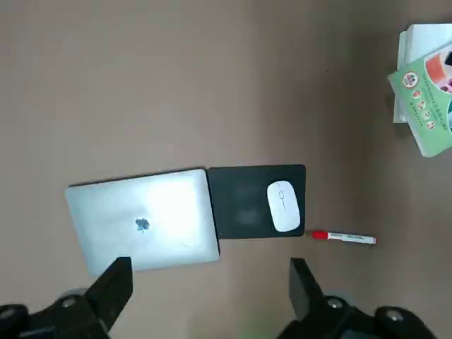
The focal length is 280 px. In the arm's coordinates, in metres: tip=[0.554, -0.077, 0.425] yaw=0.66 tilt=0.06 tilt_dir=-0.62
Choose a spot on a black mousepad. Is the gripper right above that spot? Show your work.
Black mousepad: at (242, 215)
Spot straight below the gripper: (223, 160)
Error right in the picture ≈ 0.041 m
Error up in the picture ≈ -0.119 m
Picture right, in the arm's axes = (cos(yaw), sin(yaw)) = (cos(0.66), sin(0.66)) = (0.790, 0.613)
Picture up, in the arm's axes = (-sin(yaw), cos(yaw)) = (-0.613, 0.790)
Move = error right × picture right + error up × picture up = 0.041 × (0.790, 0.613) + (-0.119) × (-0.613, 0.790) = (0.105, -0.069) m
Target = tip + move = (0.554, -0.077) + (0.105, -0.069) = (0.659, -0.146) m
Distance to move = √(0.105² + (-0.069)²) = 0.126 m
Lined up (within 0.02 m)? 0.126 ≥ 0.02, so no
